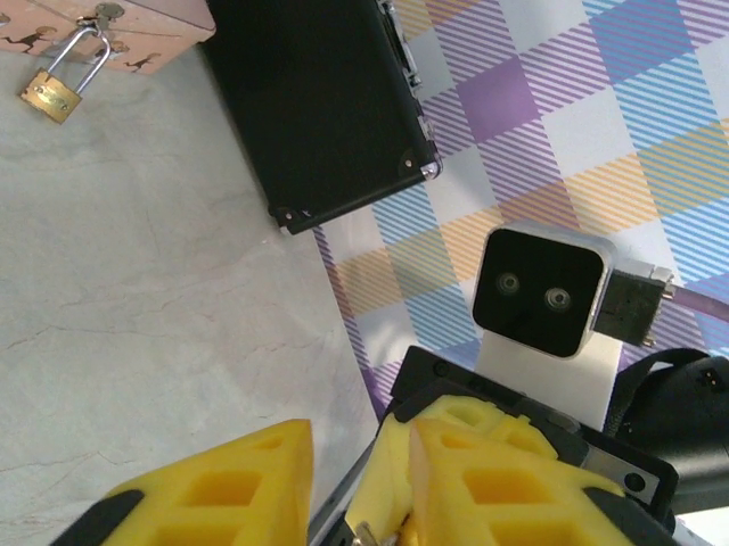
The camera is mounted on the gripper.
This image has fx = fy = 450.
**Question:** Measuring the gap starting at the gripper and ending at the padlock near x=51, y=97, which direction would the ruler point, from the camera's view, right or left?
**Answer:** Left.

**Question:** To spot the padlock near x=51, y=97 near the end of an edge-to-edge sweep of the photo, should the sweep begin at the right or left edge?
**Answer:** Right.

